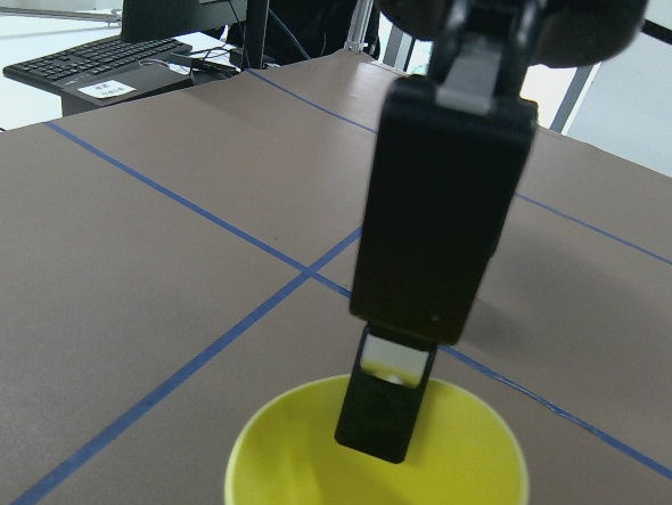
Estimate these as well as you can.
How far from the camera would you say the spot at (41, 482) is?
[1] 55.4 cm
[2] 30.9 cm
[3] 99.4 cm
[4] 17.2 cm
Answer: 2
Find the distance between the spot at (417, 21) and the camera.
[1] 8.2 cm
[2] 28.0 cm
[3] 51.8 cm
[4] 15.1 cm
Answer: 4
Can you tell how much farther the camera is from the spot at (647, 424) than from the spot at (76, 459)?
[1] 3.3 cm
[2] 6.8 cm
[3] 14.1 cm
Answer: 3
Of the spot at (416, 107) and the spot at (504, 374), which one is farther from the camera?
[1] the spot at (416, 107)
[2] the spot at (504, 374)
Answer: 2
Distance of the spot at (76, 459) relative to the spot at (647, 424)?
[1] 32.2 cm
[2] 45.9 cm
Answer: 2
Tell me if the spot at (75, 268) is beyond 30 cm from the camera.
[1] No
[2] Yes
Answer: 2
